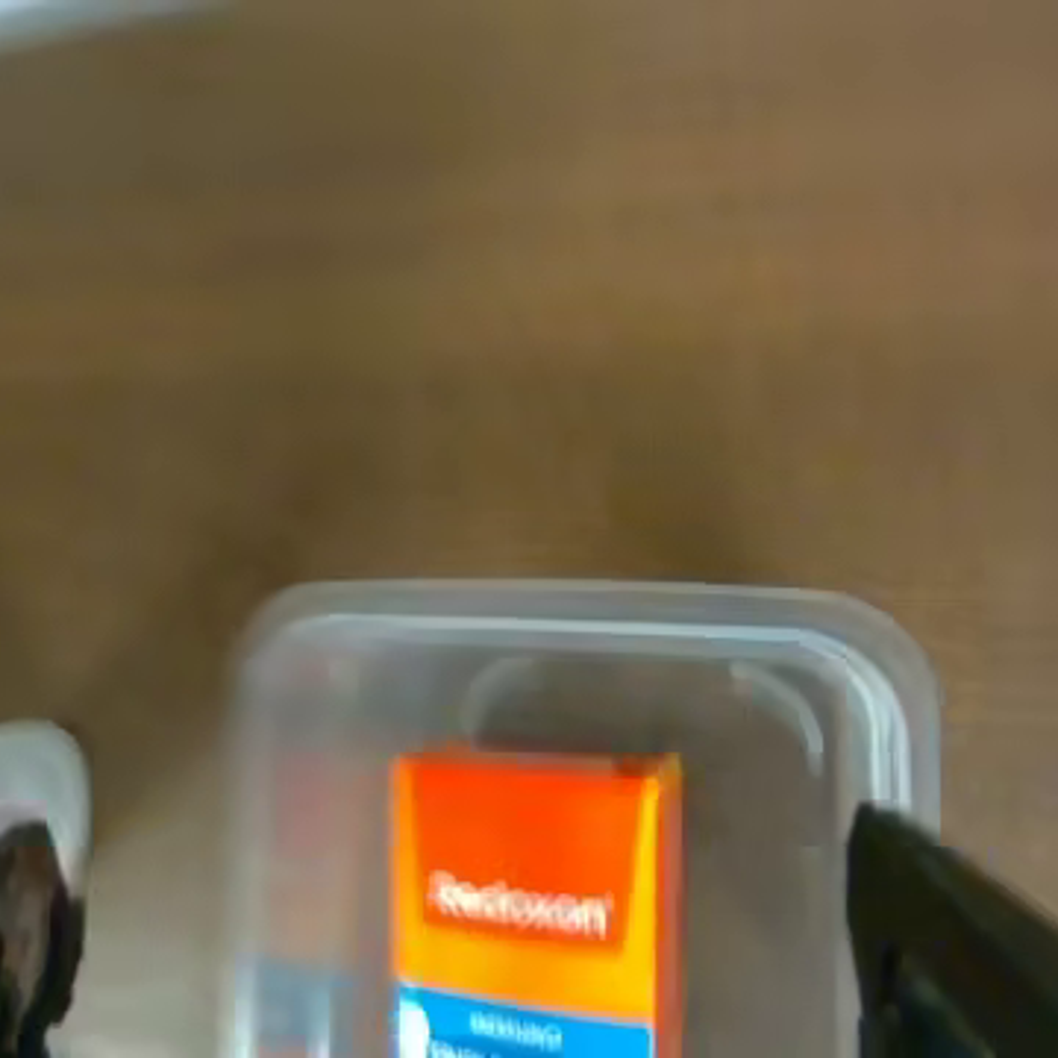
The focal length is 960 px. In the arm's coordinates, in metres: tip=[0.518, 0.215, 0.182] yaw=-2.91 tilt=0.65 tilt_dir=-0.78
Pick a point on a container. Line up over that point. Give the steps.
Container: pixel (765, 680)
Where the gripper would land: (666, 719)
Error right in the picture ~ 0.027 m
Error up in the picture ~ 0.012 m
Picture right, in the arm's axes = (cos(yaw), sin(yaw)) = (cos(-2.91), sin(-2.91)) = (-0.973, -0.230)
Picture up, in the arm's axes = (-sin(yaw), cos(yaw)) = (0.230, -0.973)
Move = error right * picture right + error up * picture up = 0.027 * (-0.973, -0.230) + 0.012 * (0.230, -0.973) = (-0.024, -0.018) m
Target = tip + move = (0.518, 0.215) + (-0.024, -0.018) = (0.494, 0.197) m
Distance to move = sqrt((-0.024)**2 + (-0.018)**2) = 0.030 m
Lined up to begin with (within 0.02 m)? 0.030 >= 0.02, so no
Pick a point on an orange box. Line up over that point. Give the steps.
Orange box: pixel (530, 836)
Where the gripper would land: (666, 719)
Error right in the picture ~ -0.016 m
Error up in the picture ~ -0.017 m
Picture right, in the arm's axes = (cos(yaw), sin(yaw)) = (cos(-2.91), sin(-2.91)) = (-0.973, -0.230)
Picture up, in the arm's axes = (-sin(yaw), cos(yaw)) = (0.230, -0.973)
Move = error right * picture right + error up * picture up = -0.016 * (-0.973, -0.230) + (-0.017) * (0.230, -0.973) = (0.012, 0.020) m
Target = tip + move = (0.518, 0.215) + (0.012, 0.020) = (0.530, 0.235) m
Distance to move = sqrt(0.012**2 + 0.020**2) = 0.023 m
Lined up to begin with (within 0.02 m)? 0.023 >= 0.02, so no
